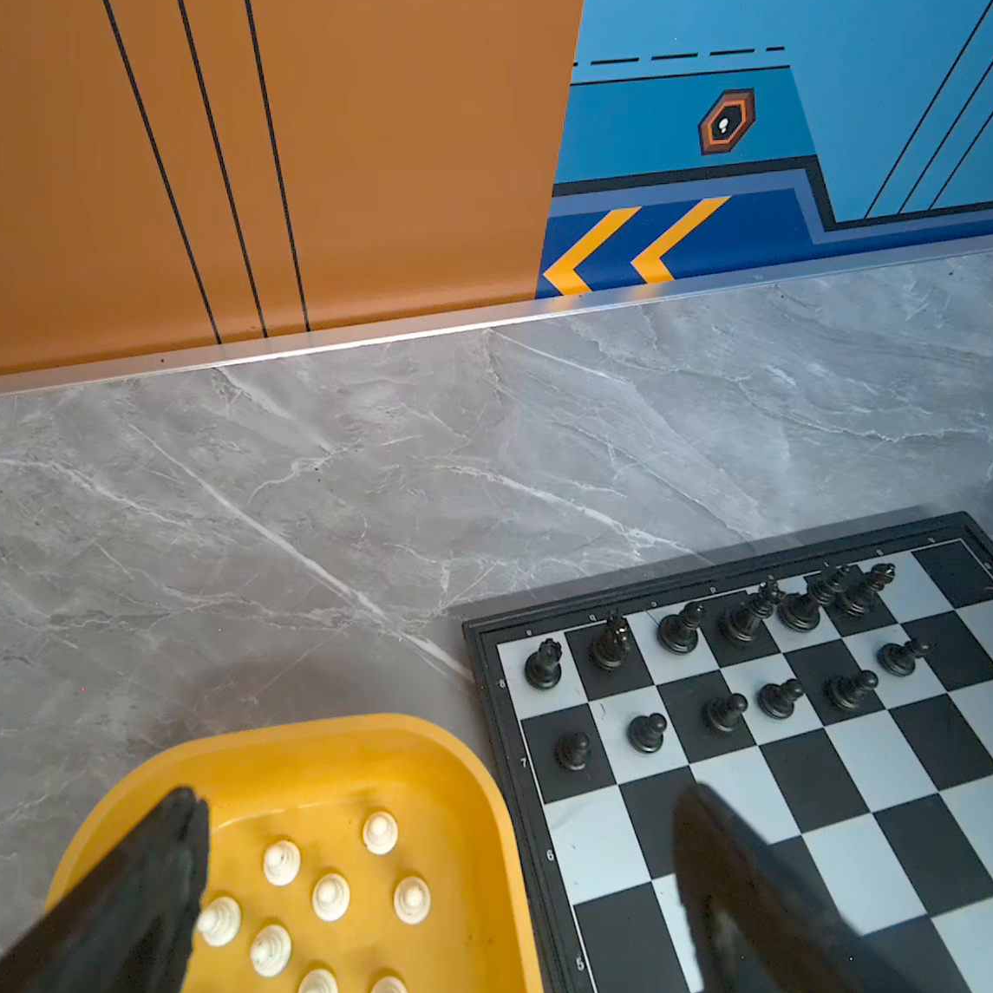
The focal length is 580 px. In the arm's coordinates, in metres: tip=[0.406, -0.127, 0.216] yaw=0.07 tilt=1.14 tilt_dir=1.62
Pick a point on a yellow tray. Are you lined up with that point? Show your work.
Yellow tray: pixel (297, 783)
Where the gripper would land if lowered straight down: (420, 920)
Gap right in the picture ~ -0.056 m
Gap up in the picture ~ 0.047 m
Picture right, in the arm's axes = (cos(yaw), sin(yaw)) = (cos(0.07), sin(0.07)) = (0.998, 0.070)
Picture up, in the arm's axes = (-sin(yaw), cos(yaw)) = (-0.070, 0.998)
Move = gap right * picture right + gap up * picture up = -0.056 * (0.998, 0.070) + 0.047 * (-0.070, 0.998) = (-0.059, 0.043) m
Target = tip + move = (0.406, -0.127) + (-0.059, 0.043) = (0.347, -0.084) m
Length of the move = sqrt((-0.059)**2 + 0.043**2) = 0.073 m
Lined up (within 0.02 m)? 0.073 >= 0.02, so no
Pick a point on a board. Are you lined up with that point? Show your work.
Board: pixel (973, 808)
Where the gripper would land if lowered straight down: (420, 920)
Gap right in the picture ~ 0.247 m
Gap up in the picture ~ 0.035 m
Picture right, in the arm's axes = (cos(yaw), sin(yaw)) = (cos(0.07), sin(0.07)) = (0.998, 0.070)
Picture up, in the arm's axes = (-sin(yaw), cos(yaw)) = (-0.070, 0.998)
Move = gap right * picture right + gap up * picture up = 0.247 * (0.998, 0.070) + 0.035 * (-0.070, 0.998) = (0.244, 0.052) m
Target = tip + move = (0.406, -0.127) + (0.244, 0.052) = (0.650, -0.075) m
Length of the move = sqrt(0.244**2 + 0.052**2) = 0.249 m
Lined up (within 0.02 m)? 0.249 >= 0.02, so no
